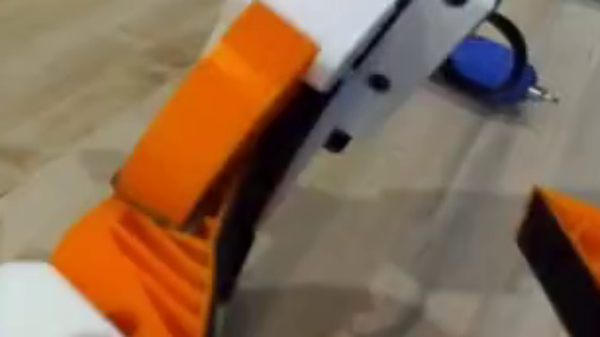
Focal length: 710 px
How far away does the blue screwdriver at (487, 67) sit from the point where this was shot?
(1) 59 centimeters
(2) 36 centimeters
1

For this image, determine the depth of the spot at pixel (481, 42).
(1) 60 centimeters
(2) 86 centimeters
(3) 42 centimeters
1

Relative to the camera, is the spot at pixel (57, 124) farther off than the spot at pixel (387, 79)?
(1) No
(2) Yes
2

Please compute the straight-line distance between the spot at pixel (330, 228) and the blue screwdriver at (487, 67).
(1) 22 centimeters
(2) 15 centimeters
1

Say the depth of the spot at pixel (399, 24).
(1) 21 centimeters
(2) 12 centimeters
1

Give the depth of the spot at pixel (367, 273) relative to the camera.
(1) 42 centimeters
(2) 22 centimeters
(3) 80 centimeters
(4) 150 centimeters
1

